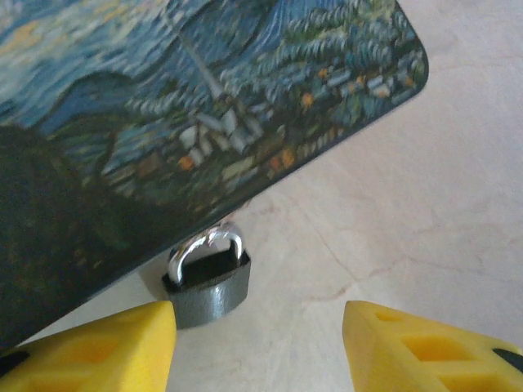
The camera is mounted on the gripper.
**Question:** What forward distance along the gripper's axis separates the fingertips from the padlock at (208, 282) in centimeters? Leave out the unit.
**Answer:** 1.7

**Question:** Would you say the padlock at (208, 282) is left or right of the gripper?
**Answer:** left

